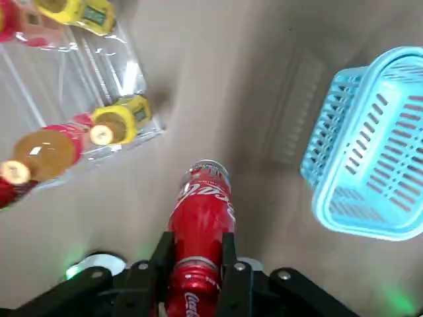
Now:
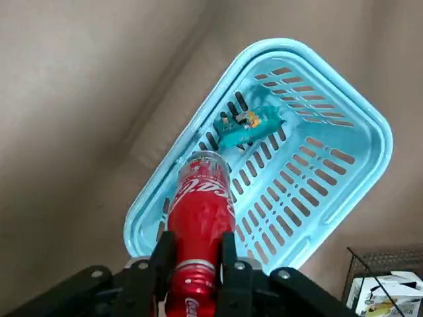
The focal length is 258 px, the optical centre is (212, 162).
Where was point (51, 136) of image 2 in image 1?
[231, 166]
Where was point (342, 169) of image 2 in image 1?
out of view
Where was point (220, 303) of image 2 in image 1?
on the gripper
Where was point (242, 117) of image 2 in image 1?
hidden
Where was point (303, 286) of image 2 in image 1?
on the gripper
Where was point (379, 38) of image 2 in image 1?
out of view
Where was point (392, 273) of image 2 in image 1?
out of view
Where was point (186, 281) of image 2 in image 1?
moved
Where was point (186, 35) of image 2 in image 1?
[306, 60]
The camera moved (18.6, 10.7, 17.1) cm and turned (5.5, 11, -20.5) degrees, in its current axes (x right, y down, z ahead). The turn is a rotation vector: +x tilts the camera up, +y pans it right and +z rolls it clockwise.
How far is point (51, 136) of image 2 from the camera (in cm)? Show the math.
In image 1: (231, 166)
Lens distortion: small
With the camera's turn undone = (231, 166) rotated by (-5.5, -11, 20.5) degrees = (175, 188)
Disparity in x = 175 − 51 = 124 px
Pixels from centre = 175 − 212 = -37 px
Depth = (focal length × move right − pixels from centre × move ahead) / disparity = (258 × 18.6 − (-37) × 17.1) / 124 = (4798.8 − (-632.7)) / 124 = 5431.5 / 124 = 43.8 cm
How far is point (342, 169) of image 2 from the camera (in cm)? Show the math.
In image 1: out of view, so can't triangulate
Depth by eye ≈ 36.1 cm
